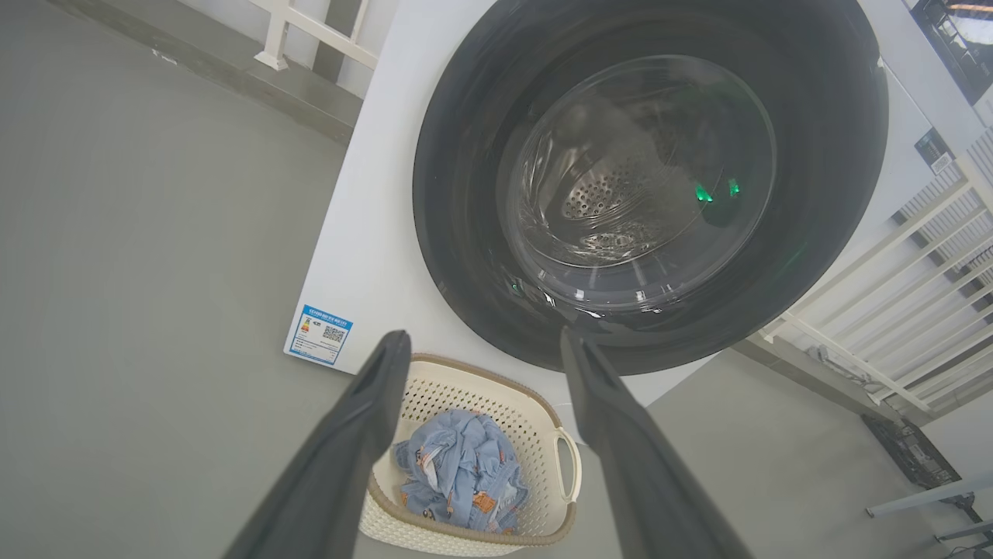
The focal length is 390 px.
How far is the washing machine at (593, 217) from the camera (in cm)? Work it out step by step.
True size ≈ 65.6 cm
Edge pixels: (326, 217), (889, 217)
Size in the image = 889 − 326 = 563 px
Depth = focal length × true size ÷ size in the image = 390 × 65.6 ÷ 563 = 45.4 cm
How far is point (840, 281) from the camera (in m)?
1.396
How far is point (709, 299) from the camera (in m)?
0.481
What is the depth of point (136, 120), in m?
0.773
